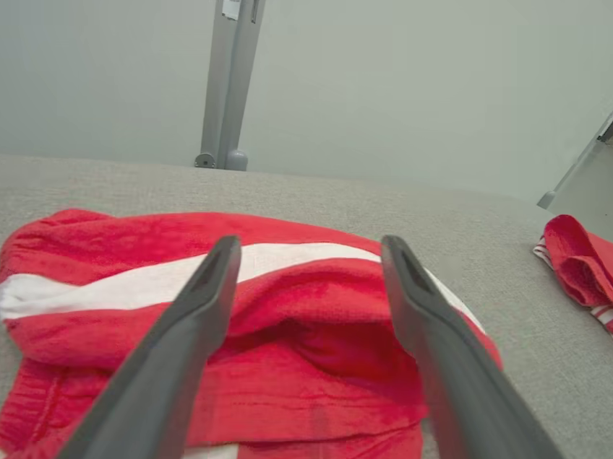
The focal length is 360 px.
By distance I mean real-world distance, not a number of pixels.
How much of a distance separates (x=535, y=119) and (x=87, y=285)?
3.128ft

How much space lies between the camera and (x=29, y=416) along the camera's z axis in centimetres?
12.8

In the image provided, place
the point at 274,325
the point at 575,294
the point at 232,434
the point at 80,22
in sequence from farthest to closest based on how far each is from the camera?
the point at 80,22 → the point at 575,294 → the point at 274,325 → the point at 232,434

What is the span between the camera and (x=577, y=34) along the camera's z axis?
2.328 ft

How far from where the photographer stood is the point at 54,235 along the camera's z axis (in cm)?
16.4

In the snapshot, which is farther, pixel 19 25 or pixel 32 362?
pixel 19 25

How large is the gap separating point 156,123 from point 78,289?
0.478 metres

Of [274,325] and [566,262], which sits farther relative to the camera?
[566,262]

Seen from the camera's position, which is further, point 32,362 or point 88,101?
point 88,101

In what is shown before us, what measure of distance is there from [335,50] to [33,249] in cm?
56.5

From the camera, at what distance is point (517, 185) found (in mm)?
941

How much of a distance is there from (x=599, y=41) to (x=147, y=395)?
1.034 meters

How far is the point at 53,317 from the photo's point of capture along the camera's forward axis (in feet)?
0.447

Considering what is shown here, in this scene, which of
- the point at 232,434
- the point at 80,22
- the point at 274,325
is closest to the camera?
the point at 232,434

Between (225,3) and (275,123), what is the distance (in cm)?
20.2

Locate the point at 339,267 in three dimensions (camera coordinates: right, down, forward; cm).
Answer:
(1.5, 1.7, 15.9)

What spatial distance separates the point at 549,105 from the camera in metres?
0.800

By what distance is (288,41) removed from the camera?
0.565 m

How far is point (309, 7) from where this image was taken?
0.546 metres

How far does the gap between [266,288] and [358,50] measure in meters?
0.577

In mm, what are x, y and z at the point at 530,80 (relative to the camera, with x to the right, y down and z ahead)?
(478, -317, 745)

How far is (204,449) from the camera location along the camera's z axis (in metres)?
0.108

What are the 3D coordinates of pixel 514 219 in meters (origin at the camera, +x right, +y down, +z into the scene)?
(0.269, -0.012, 0.456)
